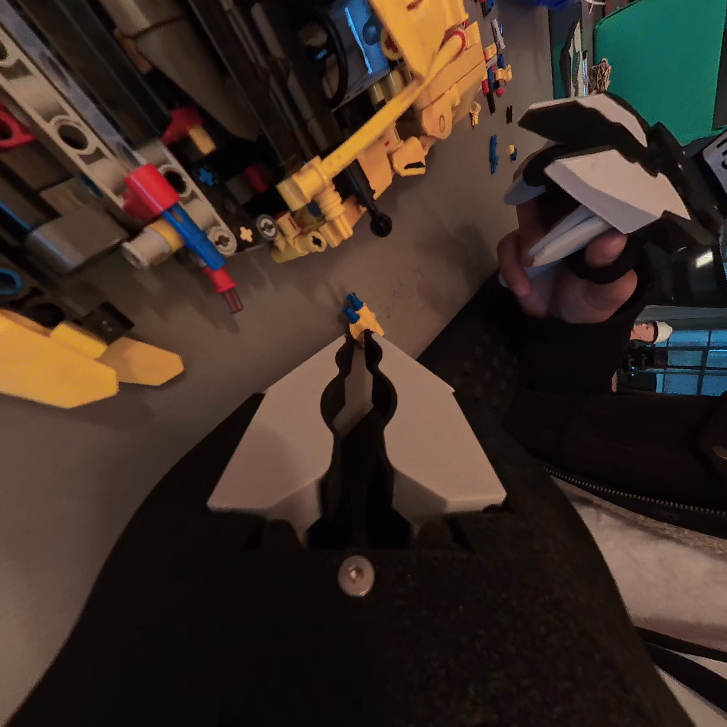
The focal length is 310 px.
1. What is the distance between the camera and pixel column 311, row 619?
4.5 centimetres
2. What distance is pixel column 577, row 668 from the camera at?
4.1 centimetres
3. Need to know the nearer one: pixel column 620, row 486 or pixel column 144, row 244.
pixel column 144, row 244
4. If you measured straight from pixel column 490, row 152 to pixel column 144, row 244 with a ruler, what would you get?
34.1 centimetres
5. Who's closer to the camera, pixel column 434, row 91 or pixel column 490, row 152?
pixel column 434, row 91
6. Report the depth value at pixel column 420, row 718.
3.7 centimetres
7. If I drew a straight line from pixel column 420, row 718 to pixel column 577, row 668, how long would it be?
2.2 centimetres
